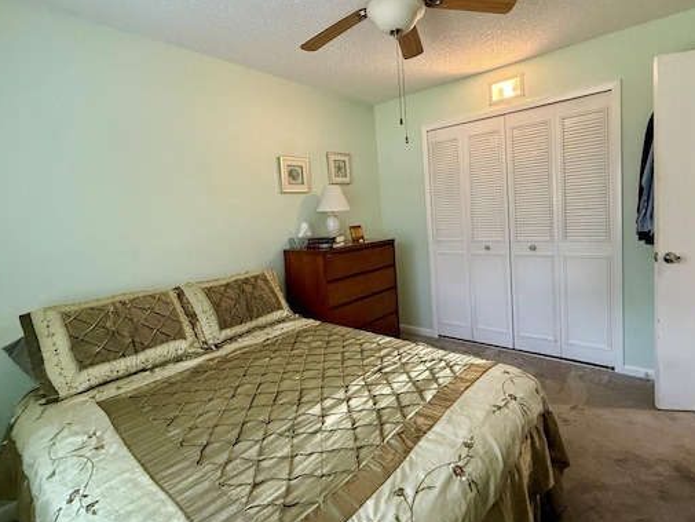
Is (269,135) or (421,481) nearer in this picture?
(421,481)

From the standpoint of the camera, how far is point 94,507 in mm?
962

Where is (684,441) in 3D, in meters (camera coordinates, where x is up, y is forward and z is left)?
(-0.93, 1.70, -1.74)

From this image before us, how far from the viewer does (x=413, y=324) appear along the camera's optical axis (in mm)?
3711

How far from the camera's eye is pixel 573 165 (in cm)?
242

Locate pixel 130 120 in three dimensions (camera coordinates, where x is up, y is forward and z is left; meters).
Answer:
(0.81, 2.10, 1.22)

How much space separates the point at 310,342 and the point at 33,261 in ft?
4.51

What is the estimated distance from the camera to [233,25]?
6.54 ft

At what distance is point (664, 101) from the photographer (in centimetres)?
173

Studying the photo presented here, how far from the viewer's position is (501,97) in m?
2.69

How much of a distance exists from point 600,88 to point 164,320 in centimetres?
307

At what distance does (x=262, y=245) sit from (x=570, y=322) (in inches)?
97.1

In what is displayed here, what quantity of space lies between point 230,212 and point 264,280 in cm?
57

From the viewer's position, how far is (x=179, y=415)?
135 centimetres

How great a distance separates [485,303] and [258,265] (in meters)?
1.99

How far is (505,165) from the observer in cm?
276

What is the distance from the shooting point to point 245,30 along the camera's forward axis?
6.72ft

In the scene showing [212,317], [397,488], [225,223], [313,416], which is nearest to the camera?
[397,488]

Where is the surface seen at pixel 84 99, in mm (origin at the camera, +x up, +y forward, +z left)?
(857, 1956, 1367)

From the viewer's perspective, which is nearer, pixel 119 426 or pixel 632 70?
pixel 119 426

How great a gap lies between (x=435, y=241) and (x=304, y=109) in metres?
1.69

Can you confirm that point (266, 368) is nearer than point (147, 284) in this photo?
Yes

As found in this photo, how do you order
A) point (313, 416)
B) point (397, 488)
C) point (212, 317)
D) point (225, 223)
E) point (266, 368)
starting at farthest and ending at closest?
1. point (225, 223)
2. point (212, 317)
3. point (266, 368)
4. point (313, 416)
5. point (397, 488)
